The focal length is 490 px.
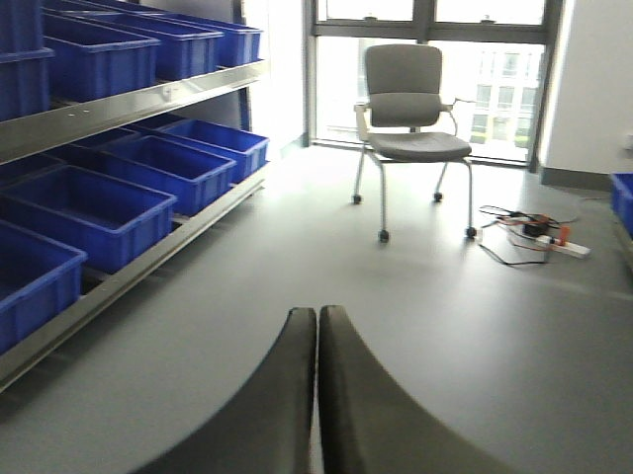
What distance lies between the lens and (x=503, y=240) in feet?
7.83

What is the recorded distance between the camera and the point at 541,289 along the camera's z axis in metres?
1.97

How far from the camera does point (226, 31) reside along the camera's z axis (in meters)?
2.11

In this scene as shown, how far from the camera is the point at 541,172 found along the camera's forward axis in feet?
10.62

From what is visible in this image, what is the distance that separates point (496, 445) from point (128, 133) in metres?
2.00

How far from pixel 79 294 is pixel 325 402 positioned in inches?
60.13

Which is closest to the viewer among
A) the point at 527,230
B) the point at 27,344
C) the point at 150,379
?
the point at 27,344

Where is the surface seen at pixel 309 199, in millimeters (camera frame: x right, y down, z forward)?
(-38, -123, 2893)

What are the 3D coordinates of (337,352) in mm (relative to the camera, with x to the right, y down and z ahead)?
(4, 25, 93)

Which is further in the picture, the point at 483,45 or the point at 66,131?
the point at 483,45

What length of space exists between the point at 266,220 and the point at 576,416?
1673 millimetres

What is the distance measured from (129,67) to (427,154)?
136.6cm

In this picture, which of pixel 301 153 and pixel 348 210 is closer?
pixel 348 210

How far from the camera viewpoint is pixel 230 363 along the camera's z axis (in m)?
1.55

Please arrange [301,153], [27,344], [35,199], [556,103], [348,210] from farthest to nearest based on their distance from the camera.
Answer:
[301,153], [556,103], [348,210], [35,199], [27,344]

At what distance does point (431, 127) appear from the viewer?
2.80m

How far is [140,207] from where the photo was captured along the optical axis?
1.87 meters

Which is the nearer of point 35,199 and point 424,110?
point 35,199

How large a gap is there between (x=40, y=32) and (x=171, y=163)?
1167 millimetres

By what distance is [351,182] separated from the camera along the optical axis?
3191 mm

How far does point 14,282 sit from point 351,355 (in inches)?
66.60

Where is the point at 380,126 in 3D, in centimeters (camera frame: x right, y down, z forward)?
(35.3, -51.3, 266.4)

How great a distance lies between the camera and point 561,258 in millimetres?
2214
